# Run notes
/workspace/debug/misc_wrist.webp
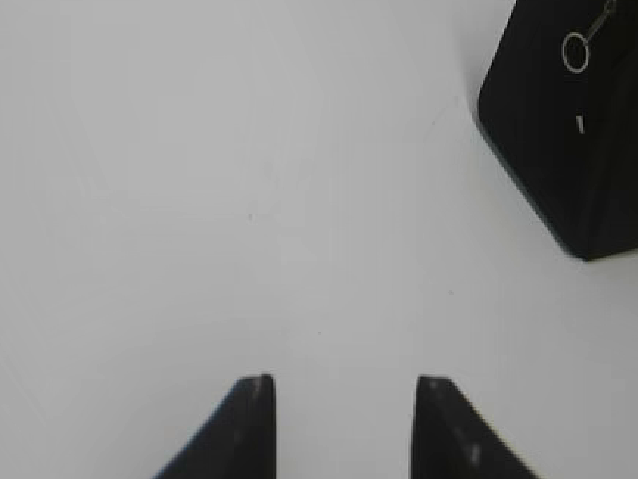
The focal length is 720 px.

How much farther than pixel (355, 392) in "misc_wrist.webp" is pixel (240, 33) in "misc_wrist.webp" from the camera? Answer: 9.0 inches
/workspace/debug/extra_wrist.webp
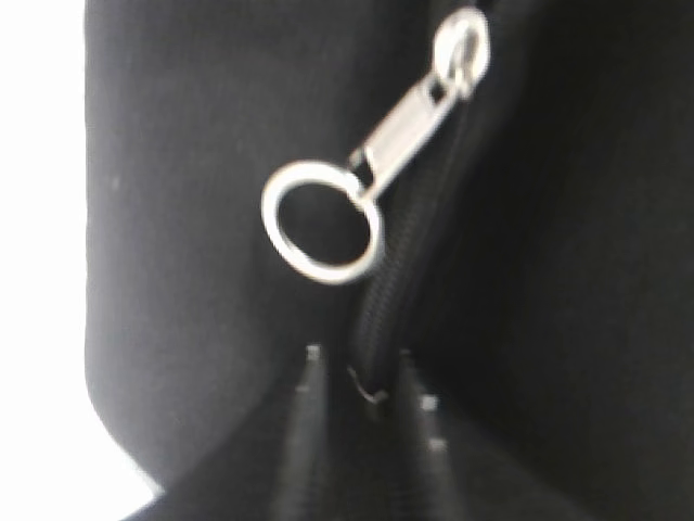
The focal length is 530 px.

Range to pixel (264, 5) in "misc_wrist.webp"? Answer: 25.8 inches
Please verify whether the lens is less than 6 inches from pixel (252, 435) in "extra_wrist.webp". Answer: yes
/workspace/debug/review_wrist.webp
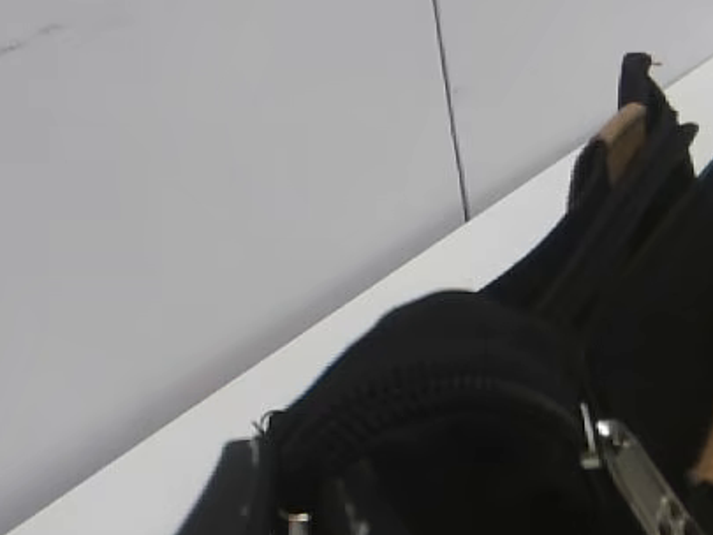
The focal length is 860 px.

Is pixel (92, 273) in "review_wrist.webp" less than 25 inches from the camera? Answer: yes
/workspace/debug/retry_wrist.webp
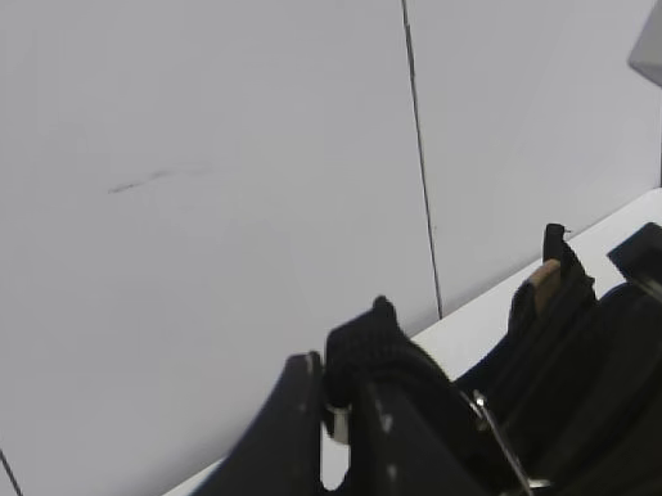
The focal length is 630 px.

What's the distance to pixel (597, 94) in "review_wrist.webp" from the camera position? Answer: 28.1 inches
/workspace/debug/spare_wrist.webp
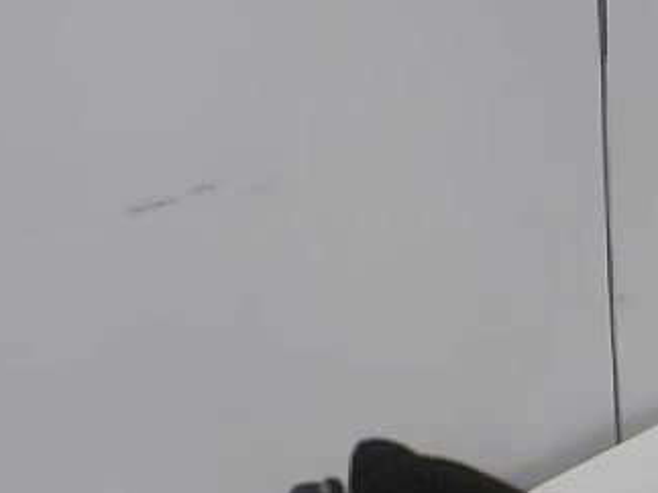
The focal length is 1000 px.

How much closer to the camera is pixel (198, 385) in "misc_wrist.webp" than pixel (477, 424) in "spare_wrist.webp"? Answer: 7.4 inches
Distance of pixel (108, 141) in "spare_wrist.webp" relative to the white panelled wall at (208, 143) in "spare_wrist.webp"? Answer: 1.8 inches
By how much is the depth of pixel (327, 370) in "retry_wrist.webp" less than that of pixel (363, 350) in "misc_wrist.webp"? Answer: 12.1 inches
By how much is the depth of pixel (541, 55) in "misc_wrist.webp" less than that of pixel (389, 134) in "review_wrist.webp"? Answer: 5.5 inches
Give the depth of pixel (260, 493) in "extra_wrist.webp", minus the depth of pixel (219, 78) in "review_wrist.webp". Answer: -16.2 inches
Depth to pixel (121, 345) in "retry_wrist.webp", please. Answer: 18.0 inches
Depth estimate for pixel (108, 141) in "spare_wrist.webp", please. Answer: 17.1 inches
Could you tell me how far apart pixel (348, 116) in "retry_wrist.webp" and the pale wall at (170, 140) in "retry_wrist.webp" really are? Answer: 6.2 inches
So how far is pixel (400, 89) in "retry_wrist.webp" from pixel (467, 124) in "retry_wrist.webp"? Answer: 3.8 inches
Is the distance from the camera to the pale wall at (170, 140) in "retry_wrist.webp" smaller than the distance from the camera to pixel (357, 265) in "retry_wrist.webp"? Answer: yes
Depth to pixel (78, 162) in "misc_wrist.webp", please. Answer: 20.2 inches
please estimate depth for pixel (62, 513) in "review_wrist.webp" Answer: 17.8 inches
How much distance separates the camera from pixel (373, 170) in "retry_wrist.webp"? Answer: 22.0 inches
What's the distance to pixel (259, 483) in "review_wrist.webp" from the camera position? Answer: 4.0 inches
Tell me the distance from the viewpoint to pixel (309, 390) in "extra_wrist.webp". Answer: 3.8 inches
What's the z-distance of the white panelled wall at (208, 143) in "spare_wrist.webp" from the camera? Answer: 18.0 inches
